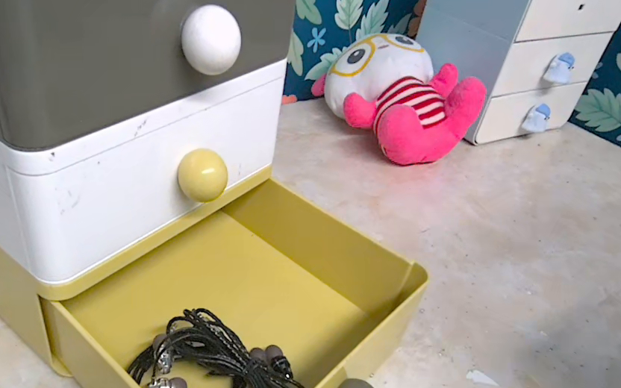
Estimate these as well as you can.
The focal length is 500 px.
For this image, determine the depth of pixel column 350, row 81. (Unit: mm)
605

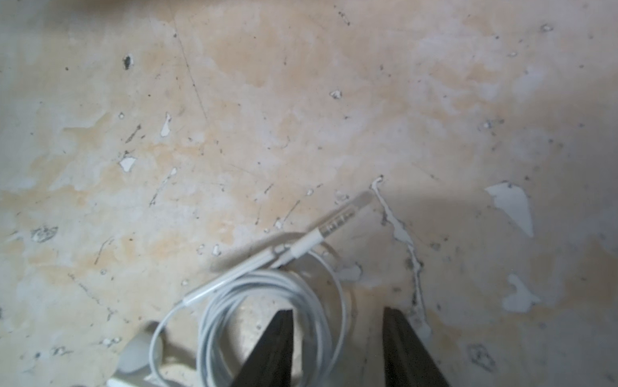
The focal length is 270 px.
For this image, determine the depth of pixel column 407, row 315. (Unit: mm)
98

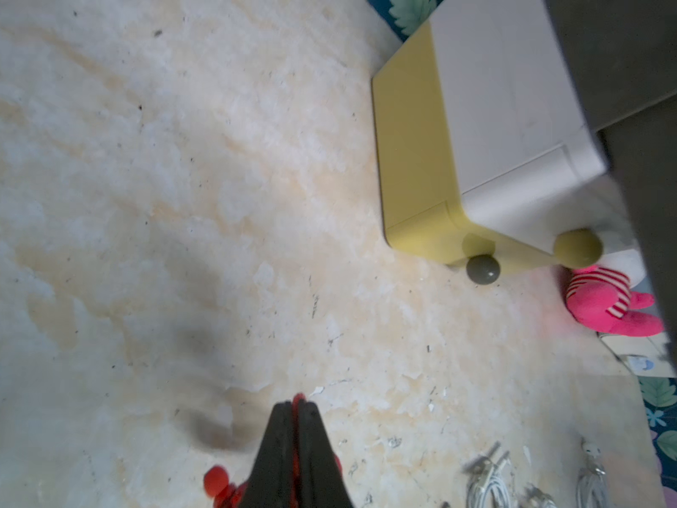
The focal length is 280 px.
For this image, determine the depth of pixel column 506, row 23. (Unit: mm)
213

